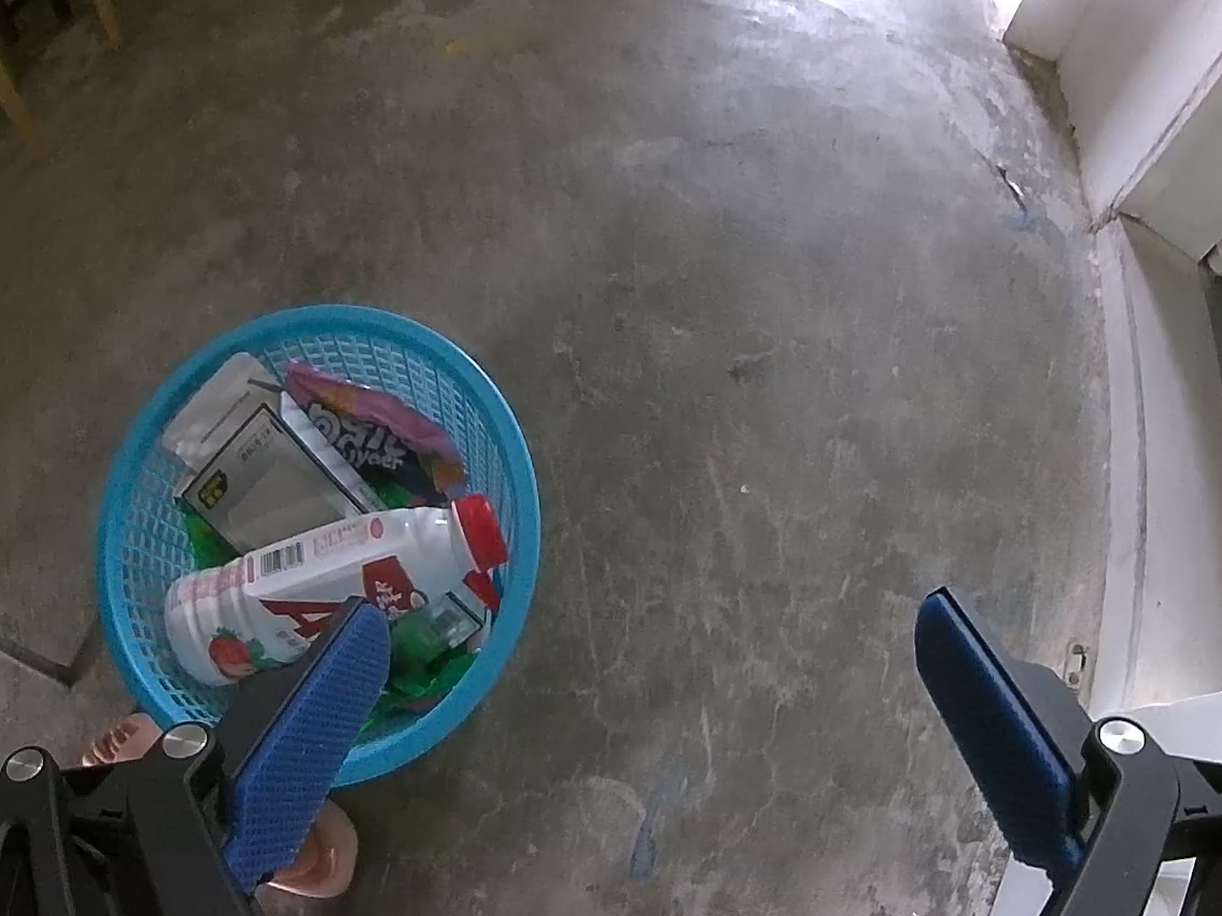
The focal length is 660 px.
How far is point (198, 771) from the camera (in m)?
0.057
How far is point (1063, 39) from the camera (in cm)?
87.0
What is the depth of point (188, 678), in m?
0.267
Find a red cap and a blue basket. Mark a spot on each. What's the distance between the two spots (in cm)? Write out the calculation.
Red cap: at (478, 523), depth ≈ 31.3 cm
Blue basket: at (388, 353), depth ≈ 35.3 cm
Gap in the image plane ≈ 10.8 cm
Depth gap = 35.3 − 31.3 = 4.0 cm
Straight-line distance = √(gap in the image plane² + depth gap²) = √(10.8² + 4.0²) = 11.5 cm
